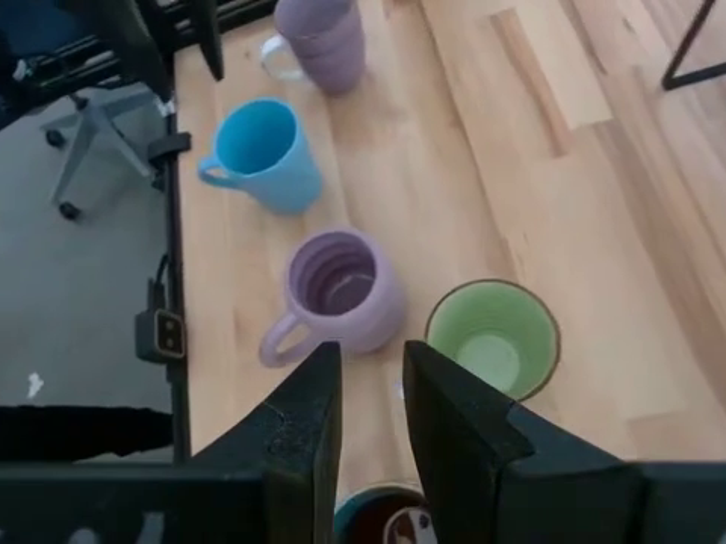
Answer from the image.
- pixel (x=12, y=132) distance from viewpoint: 1.99 metres.
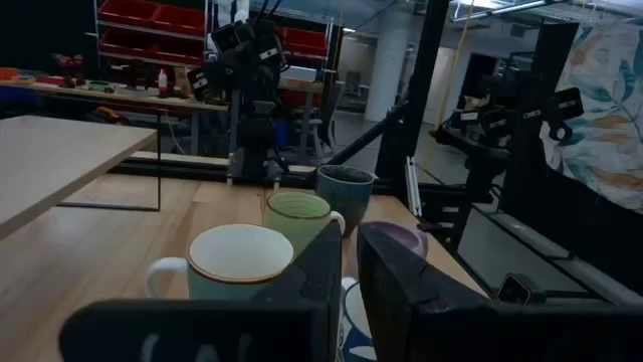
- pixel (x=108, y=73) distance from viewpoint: 3.00 metres.
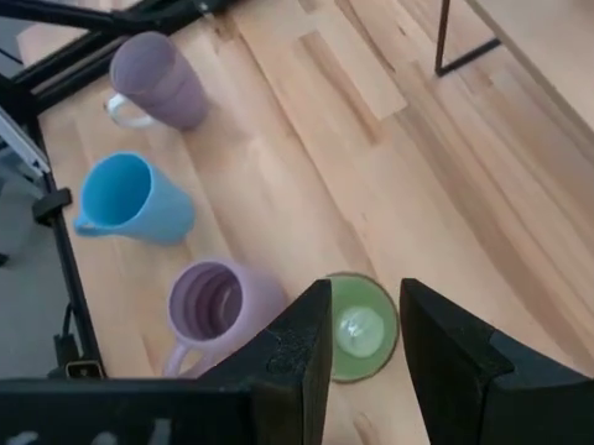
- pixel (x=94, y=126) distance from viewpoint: 0.61 metres.
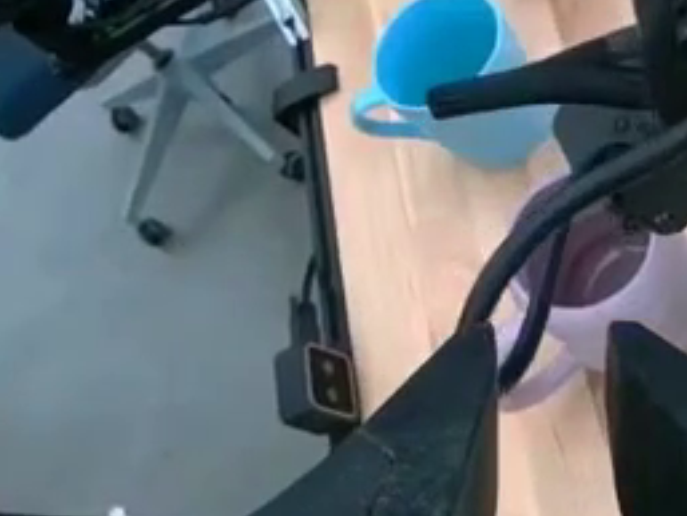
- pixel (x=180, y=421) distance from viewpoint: 1.81 metres.
